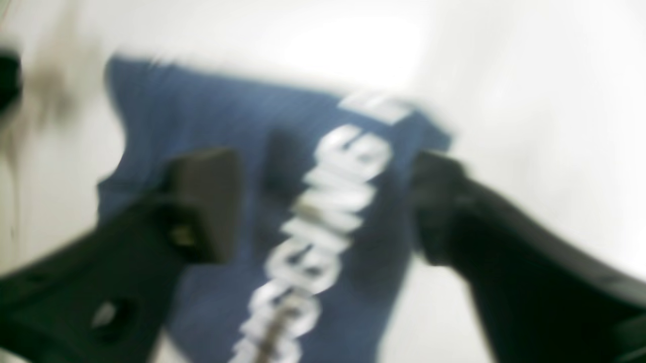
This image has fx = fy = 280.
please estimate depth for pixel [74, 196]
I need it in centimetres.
roughly 29cm
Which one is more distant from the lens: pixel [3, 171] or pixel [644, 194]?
pixel [3, 171]
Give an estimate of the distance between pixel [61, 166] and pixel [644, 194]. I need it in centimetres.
roughly 50cm
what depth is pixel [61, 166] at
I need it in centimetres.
roughly 30cm
